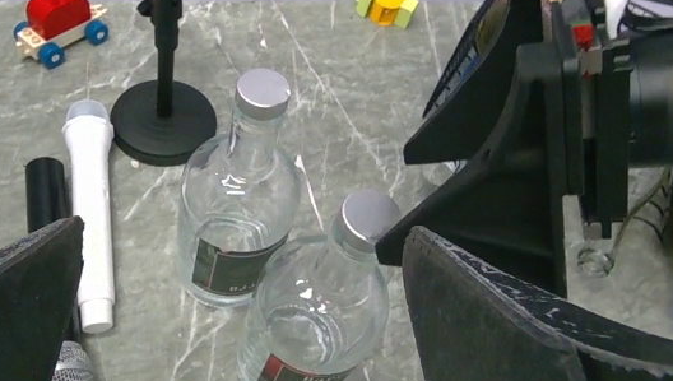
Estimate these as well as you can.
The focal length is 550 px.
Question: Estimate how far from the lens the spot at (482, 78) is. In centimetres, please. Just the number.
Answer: 29.0

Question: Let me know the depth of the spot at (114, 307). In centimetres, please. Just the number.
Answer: 46.4

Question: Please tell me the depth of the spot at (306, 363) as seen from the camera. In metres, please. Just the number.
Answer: 0.365

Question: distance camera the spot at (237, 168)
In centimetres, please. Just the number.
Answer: 37.7

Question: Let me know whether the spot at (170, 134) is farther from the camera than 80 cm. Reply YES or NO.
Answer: NO

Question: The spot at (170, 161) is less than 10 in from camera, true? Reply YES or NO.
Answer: NO

